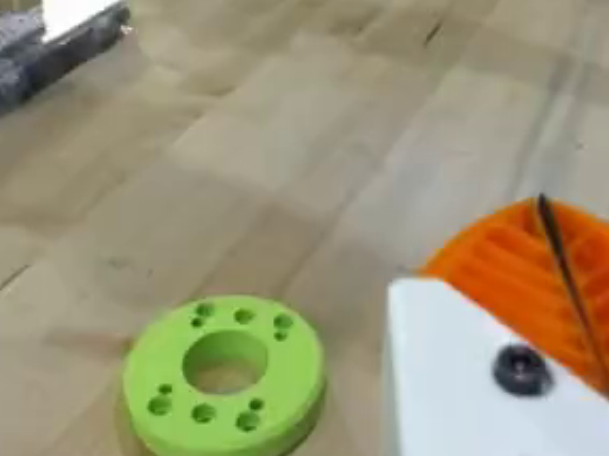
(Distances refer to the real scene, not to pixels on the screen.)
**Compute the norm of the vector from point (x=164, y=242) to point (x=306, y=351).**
13.3 centimeters

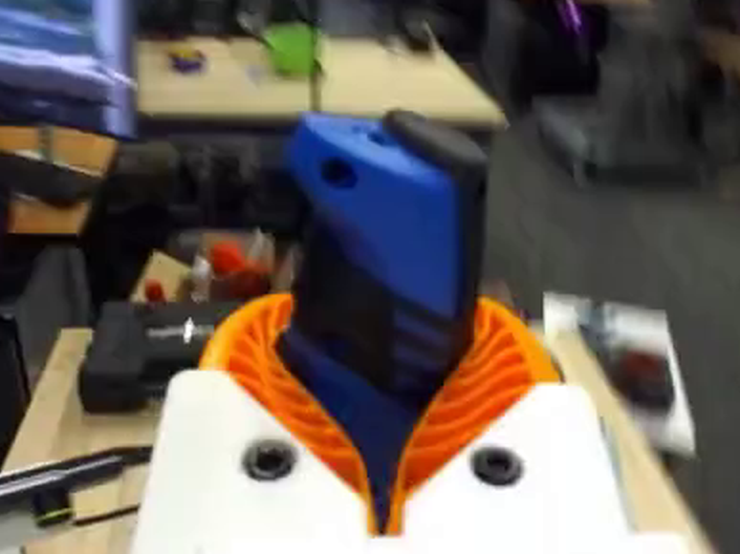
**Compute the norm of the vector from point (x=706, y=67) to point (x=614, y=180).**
77.0 centimeters

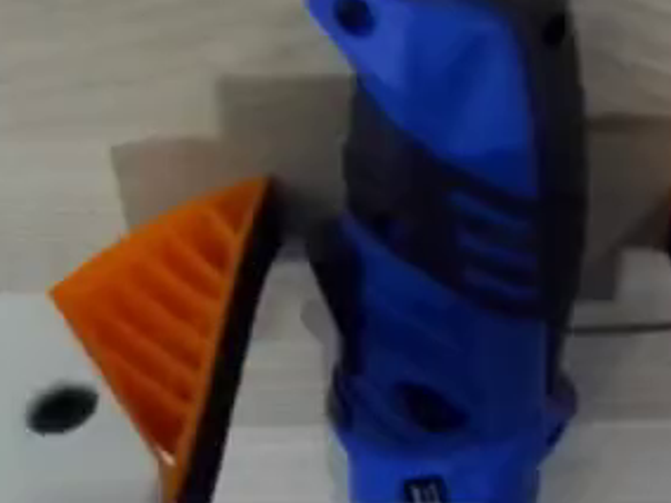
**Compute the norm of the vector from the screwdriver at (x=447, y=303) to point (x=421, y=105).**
4.0 centimeters

